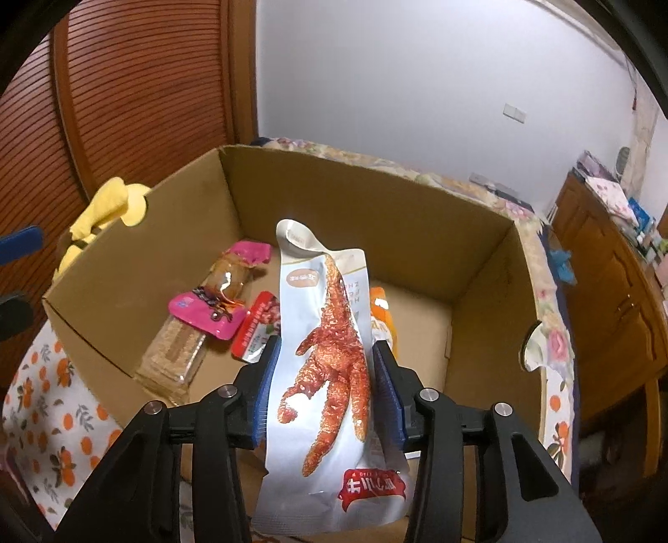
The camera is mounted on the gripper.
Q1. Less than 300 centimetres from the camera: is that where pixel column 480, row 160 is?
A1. Yes.

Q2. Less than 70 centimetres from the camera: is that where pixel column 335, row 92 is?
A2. No.

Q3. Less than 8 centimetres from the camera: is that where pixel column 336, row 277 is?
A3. No.

